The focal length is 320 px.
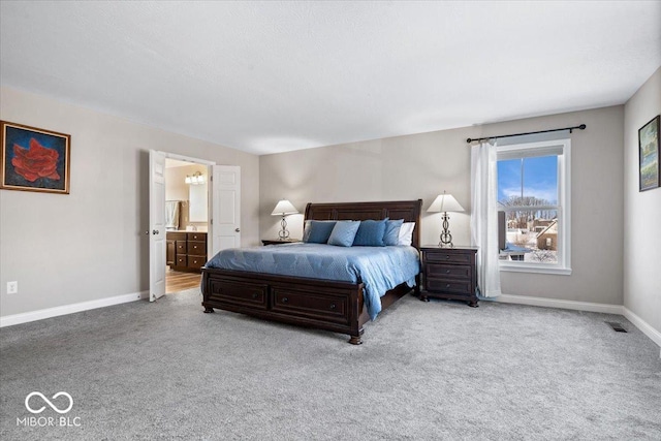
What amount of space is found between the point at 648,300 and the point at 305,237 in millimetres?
3958

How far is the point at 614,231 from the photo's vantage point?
3.75m

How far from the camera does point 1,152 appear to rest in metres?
3.28

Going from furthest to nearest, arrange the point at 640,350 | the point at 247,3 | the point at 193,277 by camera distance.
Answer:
1. the point at 193,277
2. the point at 640,350
3. the point at 247,3

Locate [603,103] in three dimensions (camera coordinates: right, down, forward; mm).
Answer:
(3163, -1351, 3705)

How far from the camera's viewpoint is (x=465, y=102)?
3707mm

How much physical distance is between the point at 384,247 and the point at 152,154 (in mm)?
3447

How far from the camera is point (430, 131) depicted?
191 inches

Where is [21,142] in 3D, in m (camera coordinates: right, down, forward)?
(-3.31, -0.84, 3.42)

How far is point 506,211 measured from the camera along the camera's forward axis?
4.48 m

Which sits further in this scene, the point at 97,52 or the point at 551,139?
the point at 551,139

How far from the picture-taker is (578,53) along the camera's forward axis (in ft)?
8.64

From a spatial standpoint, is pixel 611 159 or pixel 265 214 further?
pixel 265 214

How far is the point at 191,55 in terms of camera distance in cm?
267

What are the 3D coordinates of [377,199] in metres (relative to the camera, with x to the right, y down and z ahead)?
(0.78, -0.34, 5.28)

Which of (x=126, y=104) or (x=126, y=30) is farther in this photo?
(x=126, y=104)

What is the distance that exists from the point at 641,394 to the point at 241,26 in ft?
11.6

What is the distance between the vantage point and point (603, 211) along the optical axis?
3.79 metres

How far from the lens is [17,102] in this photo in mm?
3396

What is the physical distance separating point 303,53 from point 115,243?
139 inches

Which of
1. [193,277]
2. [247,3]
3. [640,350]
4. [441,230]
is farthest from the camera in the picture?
[193,277]

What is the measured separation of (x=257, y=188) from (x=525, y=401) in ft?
18.6

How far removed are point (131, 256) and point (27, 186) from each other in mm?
1414
